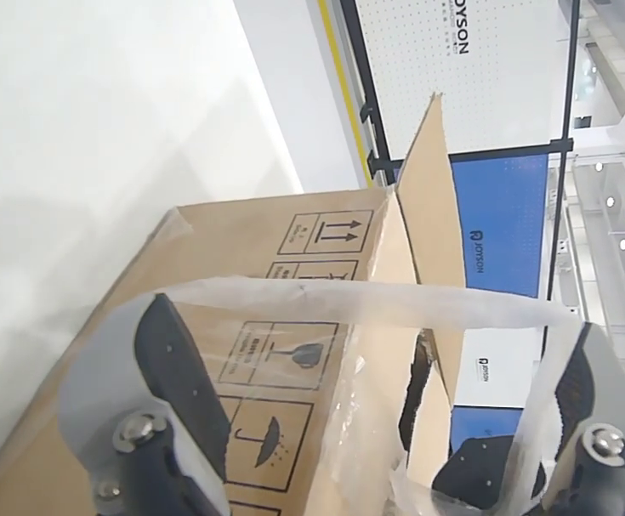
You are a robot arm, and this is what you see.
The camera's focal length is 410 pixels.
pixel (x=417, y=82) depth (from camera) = 2.227m
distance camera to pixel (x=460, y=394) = 4.002m
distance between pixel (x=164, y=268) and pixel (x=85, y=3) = 0.154m
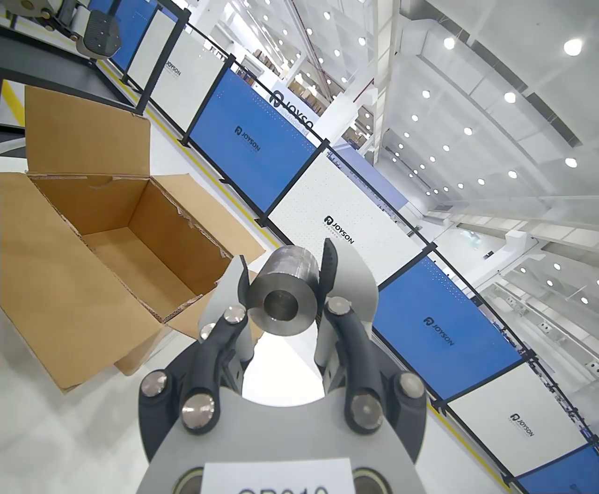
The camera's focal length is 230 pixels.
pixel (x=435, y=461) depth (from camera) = 1.695m
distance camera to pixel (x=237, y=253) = 0.492m
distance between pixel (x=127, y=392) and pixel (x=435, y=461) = 2.411m
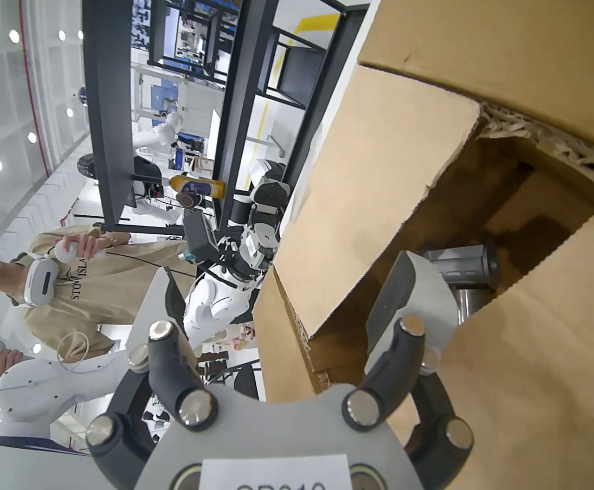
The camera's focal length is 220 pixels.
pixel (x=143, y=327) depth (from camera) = 0.086m
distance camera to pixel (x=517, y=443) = 0.078m
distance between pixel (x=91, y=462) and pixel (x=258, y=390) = 1.271m
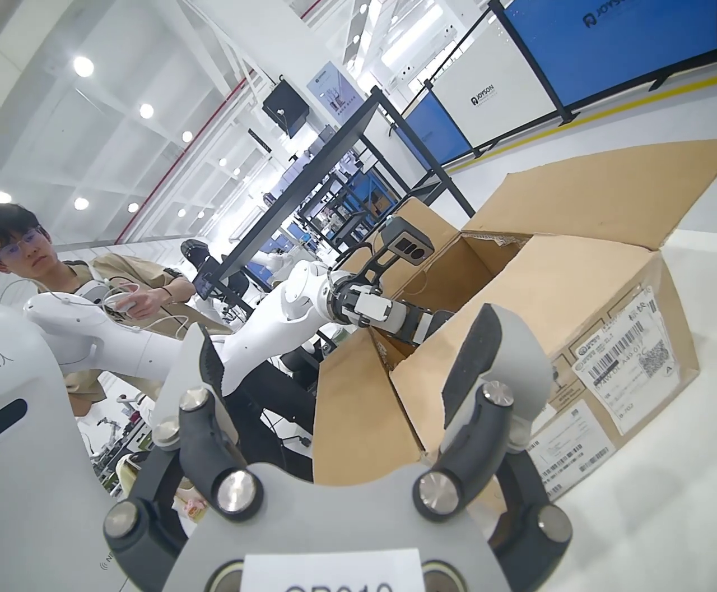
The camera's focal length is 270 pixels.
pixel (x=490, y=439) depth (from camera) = 0.063m
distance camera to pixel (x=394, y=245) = 0.332m
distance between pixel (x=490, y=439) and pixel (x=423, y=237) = 0.302m
